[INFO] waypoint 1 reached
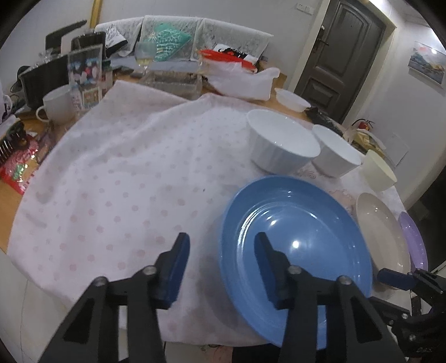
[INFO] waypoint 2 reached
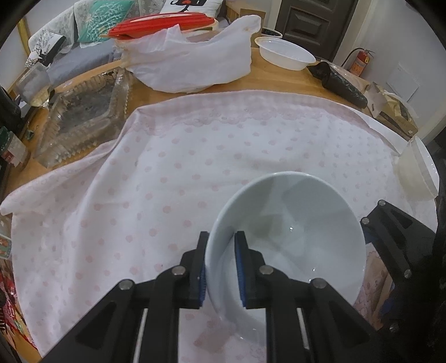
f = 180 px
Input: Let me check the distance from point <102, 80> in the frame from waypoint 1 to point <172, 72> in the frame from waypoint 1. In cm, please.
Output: In the real scene, point <102, 80> in the frame from waypoint 1 and point <172, 72> in the frame from waypoint 1 are separated by 20.0 cm, point to point.
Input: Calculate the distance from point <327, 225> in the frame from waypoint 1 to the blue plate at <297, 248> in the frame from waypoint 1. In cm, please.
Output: A string stretched from point <327, 225> in the frame from waypoint 1 to the blue plate at <297, 248> in the frame from waypoint 1 would measure 6.5 cm.
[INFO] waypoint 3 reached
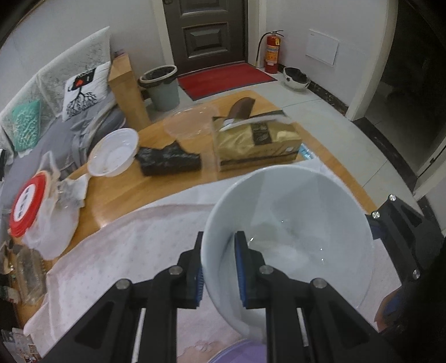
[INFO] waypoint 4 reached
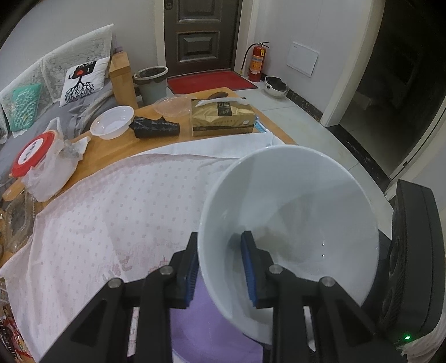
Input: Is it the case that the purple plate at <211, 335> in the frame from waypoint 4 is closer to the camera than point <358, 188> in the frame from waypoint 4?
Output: no
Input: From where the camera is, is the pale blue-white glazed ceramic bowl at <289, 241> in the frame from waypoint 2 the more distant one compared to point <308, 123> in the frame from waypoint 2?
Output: no
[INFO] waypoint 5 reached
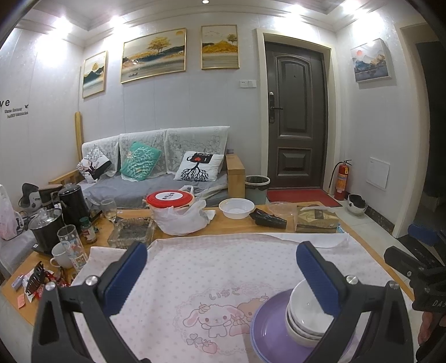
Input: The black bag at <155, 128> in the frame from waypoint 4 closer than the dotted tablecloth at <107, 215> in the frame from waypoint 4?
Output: no
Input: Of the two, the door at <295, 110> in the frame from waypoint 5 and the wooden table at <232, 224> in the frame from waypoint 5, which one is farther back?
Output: Depth comparison of the door at <295, 110> in the frame from waypoint 5 and the wooden table at <232, 224> in the frame from waypoint 5: the farther is the door.
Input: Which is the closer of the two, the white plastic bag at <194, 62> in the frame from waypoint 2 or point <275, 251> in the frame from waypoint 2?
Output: From the camera's viewpoint, the closer of the white plastic bag at <194, 62> in the frame from waypoint 2 and point <275, 251> in the frame from waypoint 2 is point <275, 251> in the frame from waypoint 2.
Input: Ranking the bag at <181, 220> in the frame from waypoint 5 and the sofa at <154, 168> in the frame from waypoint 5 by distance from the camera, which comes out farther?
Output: Of the bag at <181, 220> in the frame from waypoint 5 and the sofa at <154, 168> in the frame from waypoint 5, the more remote from the camera is the sofa.
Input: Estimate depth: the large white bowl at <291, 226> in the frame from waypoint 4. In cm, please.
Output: The large white bowl at <291, 226> in the frame from waypoint 4 is at a depth of 15.1 cm.
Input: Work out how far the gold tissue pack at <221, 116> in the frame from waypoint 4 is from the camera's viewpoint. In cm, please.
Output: The gold tissue pack at <221, 116> in the frame from waypoint 4 appears at a camera distance of 39.7 cm.
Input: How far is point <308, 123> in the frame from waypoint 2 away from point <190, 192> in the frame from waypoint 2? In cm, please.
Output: Point <308, 123> in the frame from waypoint 2 and point <190, 192> in the frame from waypoint 2 sit about 19.2 cm from each other.
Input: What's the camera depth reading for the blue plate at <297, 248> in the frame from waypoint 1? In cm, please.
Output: The blue plate at <297, 248> in the frame from waypoint 1 has a depth from the camera of 16.9 cm.
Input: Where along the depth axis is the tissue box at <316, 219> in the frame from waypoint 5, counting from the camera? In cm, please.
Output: The z-distance from the camera to the tissue box at <316, 219> in the frame from waypoint 5 is 52.9 cm.
